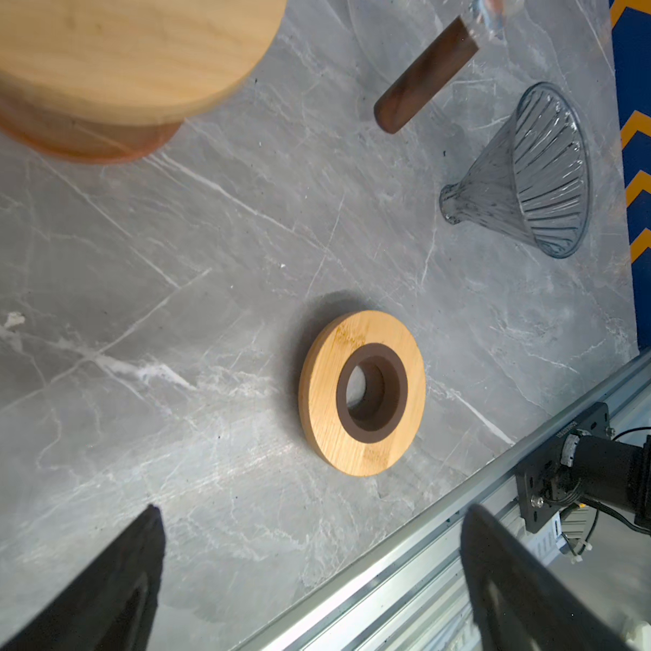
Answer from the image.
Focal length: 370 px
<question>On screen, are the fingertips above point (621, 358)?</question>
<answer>no</answer>
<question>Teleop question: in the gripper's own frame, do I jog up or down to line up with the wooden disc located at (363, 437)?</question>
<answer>down</answer>
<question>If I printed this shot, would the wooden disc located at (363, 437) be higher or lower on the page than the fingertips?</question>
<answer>higher</answer>
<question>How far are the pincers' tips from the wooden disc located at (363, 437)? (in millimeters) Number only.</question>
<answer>144</answer>
